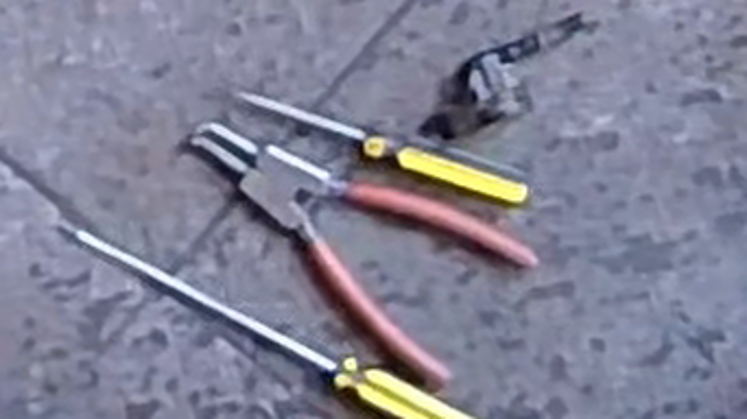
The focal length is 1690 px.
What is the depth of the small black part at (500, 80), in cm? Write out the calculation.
Edge pixels: (419, 132), (593, 25)
Physical size across the view ≈ 8.1 cm
Size in the image = √((593 − 419)² + (132 − 25)²) = 204 px
Depth = focal length × physical size / size in the image = 1690 × 8.1 / 204 = 67.1 cm
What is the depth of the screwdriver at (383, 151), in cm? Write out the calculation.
Edge pixels: (237, 99), (529, 198)
Physical size across the view ≈ 12.2 cm
Size in the image = √((529 − 237)² + (198 − 99)²) = 308 px
Depth = focal length × physical size / size in the image = 1690 × 12.2 / 308 = 66.9 cm
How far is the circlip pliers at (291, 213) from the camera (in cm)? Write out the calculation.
Edge pixels: (188, 139), (536, 266)
Physical size across the view ≈ 14.8 cm
Size in the image = √((536 − 188)² + (266 − 139)²) = 370 px
Depth = focal length × physical size / size in the image = 1690 × 14.8 / 370 = 67.6 cm
